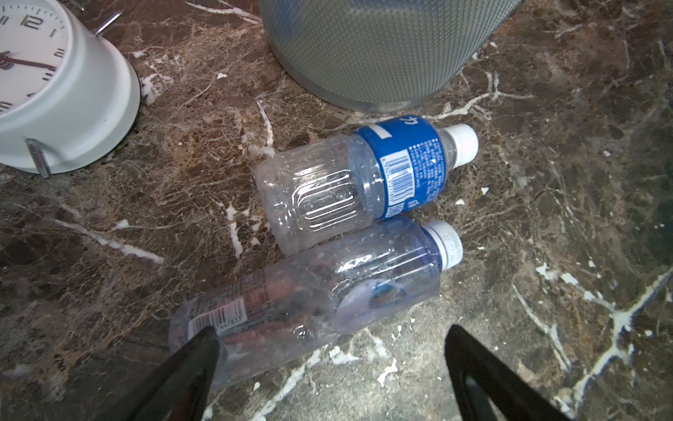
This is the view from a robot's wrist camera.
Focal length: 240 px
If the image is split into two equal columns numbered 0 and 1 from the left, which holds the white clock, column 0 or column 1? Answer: Column 0
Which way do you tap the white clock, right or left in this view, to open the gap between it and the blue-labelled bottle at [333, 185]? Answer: Left
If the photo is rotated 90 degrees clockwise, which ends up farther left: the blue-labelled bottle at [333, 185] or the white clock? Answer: The blue-labelled bottle
